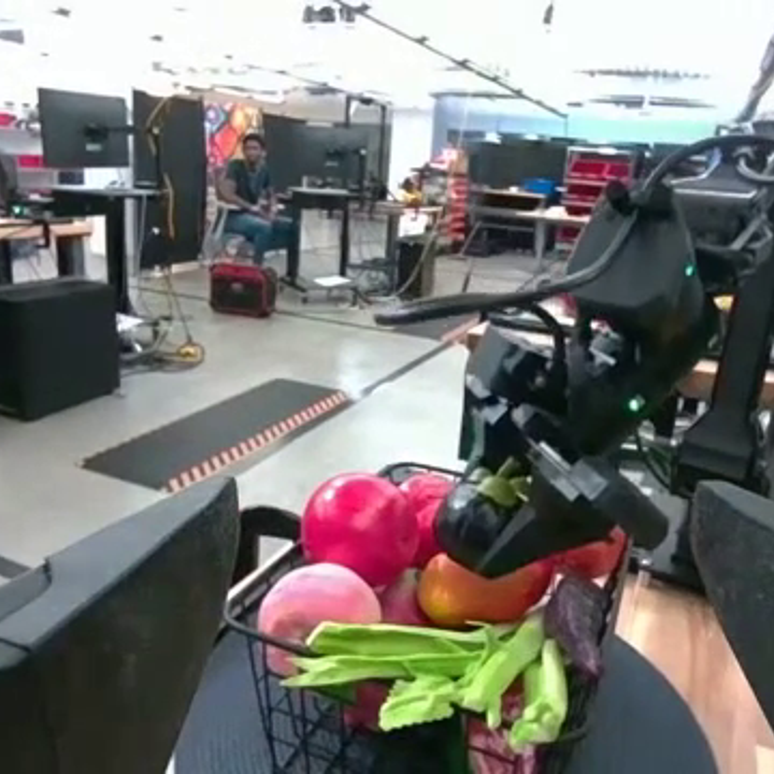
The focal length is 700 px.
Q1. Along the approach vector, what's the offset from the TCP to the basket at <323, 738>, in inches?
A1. Approximately 10.8 in.

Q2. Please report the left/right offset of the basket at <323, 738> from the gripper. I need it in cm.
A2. 7.6 cm to the left or so.

